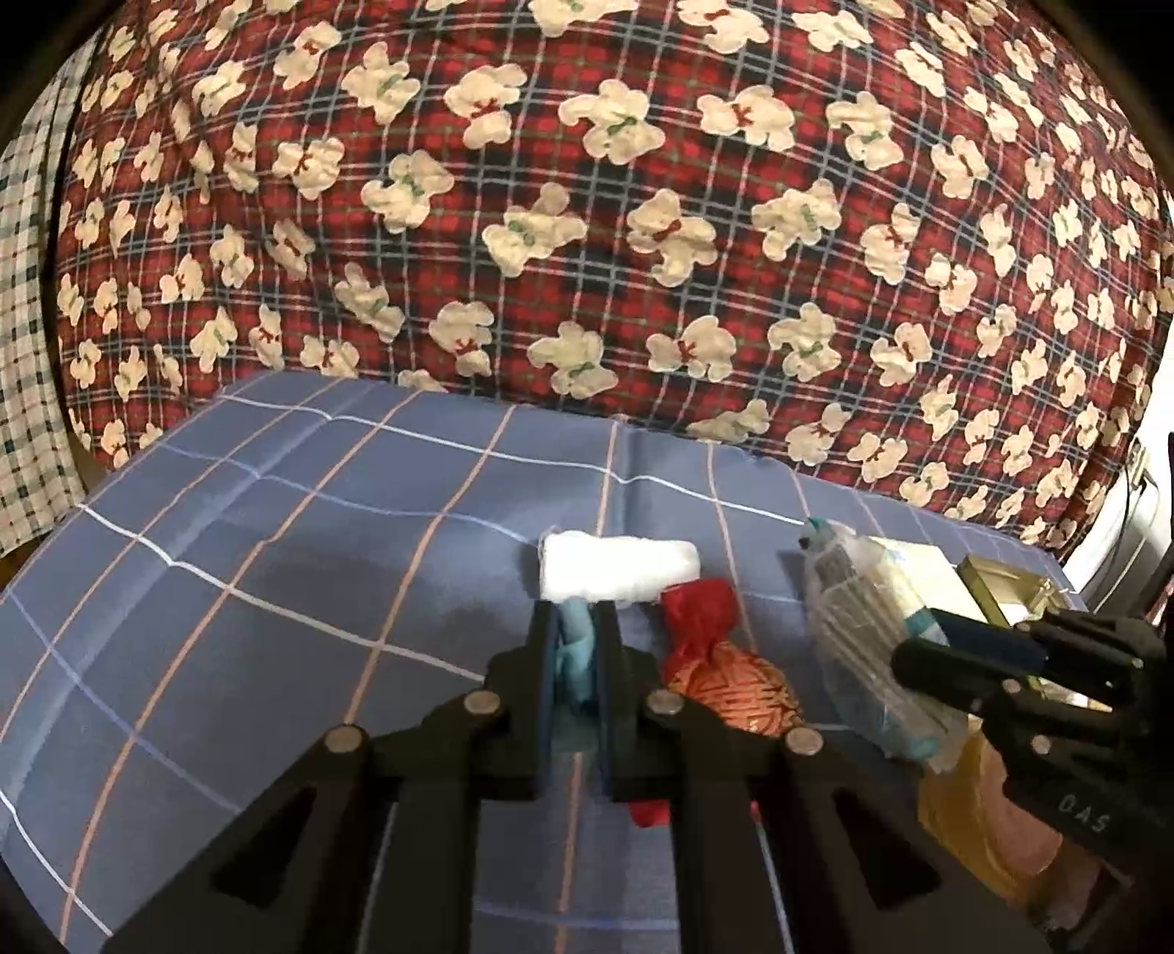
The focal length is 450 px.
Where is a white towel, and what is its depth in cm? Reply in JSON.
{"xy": [580, 564], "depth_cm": 20.7}
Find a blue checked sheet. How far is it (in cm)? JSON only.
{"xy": [320, 551], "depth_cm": 20.9}
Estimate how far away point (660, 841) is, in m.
0.127
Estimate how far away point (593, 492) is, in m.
0.302
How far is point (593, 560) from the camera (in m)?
0.209
